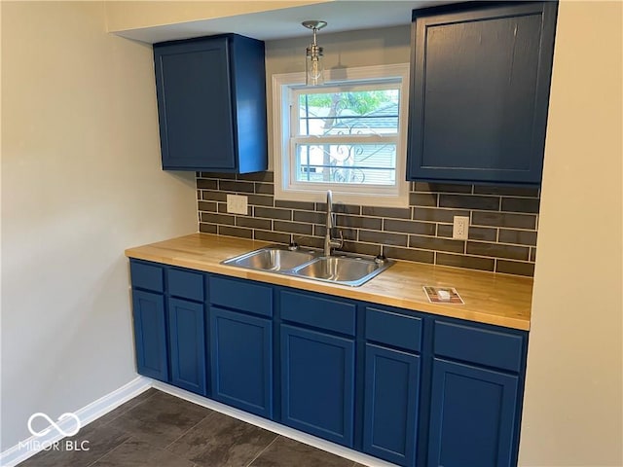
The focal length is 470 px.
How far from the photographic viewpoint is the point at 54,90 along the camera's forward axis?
2.21 metres

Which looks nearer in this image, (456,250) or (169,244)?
(456,250)

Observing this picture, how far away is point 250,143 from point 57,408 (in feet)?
5.62

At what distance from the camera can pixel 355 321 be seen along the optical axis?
80.1 inches

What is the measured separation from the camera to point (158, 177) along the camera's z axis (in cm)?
283

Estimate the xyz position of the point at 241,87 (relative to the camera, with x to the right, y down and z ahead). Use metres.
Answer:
(-0.38, -0.79, 2.53)

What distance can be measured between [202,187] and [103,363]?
122 centimetres

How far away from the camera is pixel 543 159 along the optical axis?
167 centimetres

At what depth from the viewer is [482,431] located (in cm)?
185

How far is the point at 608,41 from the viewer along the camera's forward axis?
1.41 metres

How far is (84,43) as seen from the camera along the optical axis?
2.33 metres

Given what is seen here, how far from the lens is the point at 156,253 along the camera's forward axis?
261cm

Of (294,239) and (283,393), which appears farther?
(294,239)

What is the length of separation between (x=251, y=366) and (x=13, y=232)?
127 cm

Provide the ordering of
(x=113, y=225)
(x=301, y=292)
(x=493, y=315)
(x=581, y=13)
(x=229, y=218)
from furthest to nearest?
(x=229, y=218)
(x=113, y=225)
(x=301, y=292)
(x=493, y=315)
(x=581, y=13)

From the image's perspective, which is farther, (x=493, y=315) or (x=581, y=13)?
(x=493, y=315)

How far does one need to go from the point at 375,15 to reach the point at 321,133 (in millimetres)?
772

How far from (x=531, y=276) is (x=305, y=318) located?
1.08m

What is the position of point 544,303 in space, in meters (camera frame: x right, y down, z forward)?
(0.81, 0.24, 1.63)

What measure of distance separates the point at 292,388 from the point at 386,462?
1.79ft

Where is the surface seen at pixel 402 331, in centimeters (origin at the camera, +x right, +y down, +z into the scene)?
(37, 40, 193)

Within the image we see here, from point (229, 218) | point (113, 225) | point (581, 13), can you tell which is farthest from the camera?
point (229, 218)

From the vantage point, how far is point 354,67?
245 centimetres
